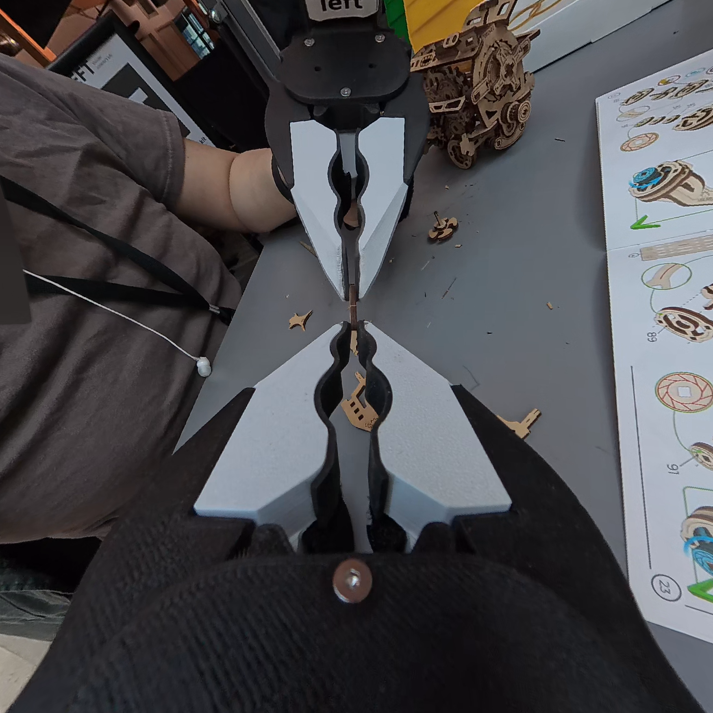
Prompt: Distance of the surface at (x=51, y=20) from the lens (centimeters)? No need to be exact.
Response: The surface at (x=51, y=20) sits about 395 centimeters away.

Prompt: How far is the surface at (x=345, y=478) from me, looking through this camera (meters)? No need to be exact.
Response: 0.18 meters or so.

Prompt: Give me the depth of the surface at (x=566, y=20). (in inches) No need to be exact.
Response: It's 10 inches away.

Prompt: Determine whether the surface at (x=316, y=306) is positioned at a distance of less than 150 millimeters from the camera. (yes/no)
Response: No

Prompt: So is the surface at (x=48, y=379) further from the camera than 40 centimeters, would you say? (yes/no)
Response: No

